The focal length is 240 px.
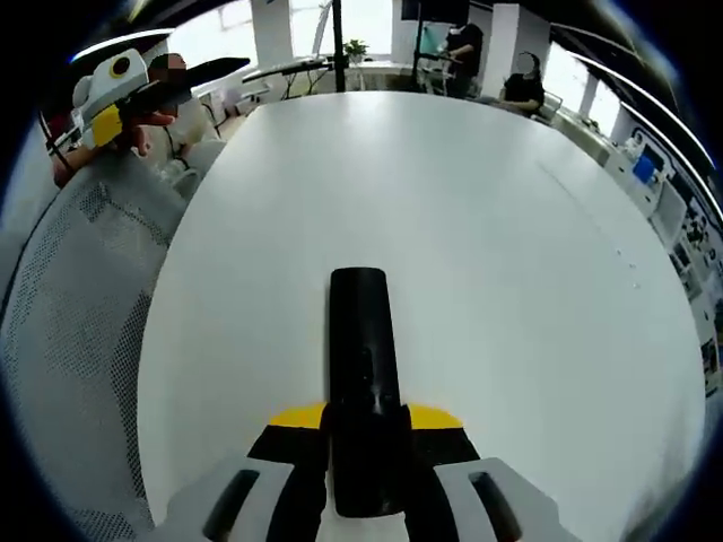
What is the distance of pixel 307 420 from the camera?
0.088m

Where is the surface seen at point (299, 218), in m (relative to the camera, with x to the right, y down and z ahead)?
(-0.059, -0.064, 0.209)

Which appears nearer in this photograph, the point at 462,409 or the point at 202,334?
the point at 462,409

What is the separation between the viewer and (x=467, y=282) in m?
0.172

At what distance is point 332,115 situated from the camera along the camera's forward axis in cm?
38.4

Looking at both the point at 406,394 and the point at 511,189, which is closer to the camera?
the point at 406,394

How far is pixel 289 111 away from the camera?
42.9cm

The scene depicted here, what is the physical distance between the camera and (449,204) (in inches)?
8.77

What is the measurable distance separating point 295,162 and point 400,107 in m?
0.339

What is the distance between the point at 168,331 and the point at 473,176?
0.370 meters

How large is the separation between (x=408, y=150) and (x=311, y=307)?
262 millimetres

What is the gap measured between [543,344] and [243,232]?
0.279 m

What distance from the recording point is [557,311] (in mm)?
156

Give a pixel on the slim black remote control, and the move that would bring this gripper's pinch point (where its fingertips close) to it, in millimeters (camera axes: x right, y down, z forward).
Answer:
(363, 361), offset (-11, -17, -10)

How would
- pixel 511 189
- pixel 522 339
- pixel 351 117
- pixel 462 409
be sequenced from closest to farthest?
pixel 462 409 < pixel 522 339 < pixel 511 189 < pixel 351 117

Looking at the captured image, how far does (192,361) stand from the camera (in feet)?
0.444

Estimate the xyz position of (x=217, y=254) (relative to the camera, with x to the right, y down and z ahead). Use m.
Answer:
(-0.134, -0.030, 0.188)

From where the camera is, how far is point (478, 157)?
0.966 feet
